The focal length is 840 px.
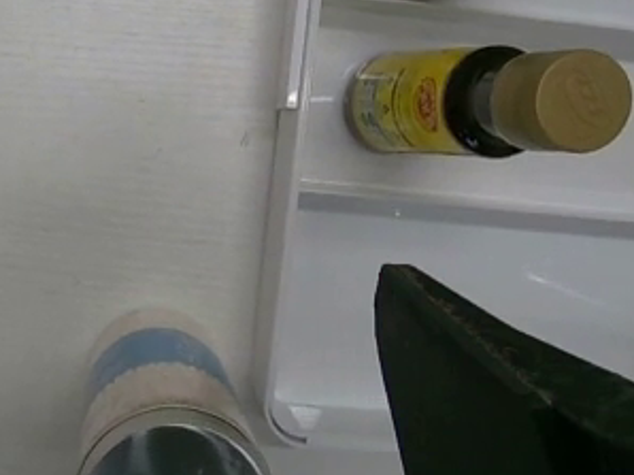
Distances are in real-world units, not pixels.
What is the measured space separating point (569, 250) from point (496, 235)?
3.6 cm

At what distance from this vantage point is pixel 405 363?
0.136m

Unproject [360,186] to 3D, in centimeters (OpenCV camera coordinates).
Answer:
(1.8, -2.3, 38.3)

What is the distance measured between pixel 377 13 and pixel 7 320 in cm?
21.3

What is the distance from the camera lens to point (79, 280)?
14.33 inches

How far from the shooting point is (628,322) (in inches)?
16.71

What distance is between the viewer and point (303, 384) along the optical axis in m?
0.390

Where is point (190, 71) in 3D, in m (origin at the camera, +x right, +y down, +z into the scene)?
(-0.056, -0.073, 0.364)

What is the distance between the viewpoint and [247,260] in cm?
38.1

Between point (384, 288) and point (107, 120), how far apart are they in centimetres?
23.8

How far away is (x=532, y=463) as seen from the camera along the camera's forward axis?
9.1cm

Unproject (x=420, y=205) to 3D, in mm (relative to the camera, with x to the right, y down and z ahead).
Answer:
(45, -15, 391)

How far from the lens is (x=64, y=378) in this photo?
0.368m

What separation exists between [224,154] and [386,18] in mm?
93

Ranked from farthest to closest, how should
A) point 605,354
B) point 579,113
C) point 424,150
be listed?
point 605,354, point 424,150, point 579,113

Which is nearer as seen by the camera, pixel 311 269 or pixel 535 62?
pixel 535 62

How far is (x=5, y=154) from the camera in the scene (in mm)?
349

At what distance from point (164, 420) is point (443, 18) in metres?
0.230

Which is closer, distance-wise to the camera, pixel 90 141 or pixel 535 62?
pixel 535 62

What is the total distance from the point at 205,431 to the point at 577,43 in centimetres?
26.3

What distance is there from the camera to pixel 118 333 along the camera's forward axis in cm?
35.0

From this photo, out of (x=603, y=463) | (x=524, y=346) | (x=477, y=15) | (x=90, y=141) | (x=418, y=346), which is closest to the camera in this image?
(x=603, y=463)

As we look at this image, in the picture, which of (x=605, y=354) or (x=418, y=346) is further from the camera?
(x=605, y=354)
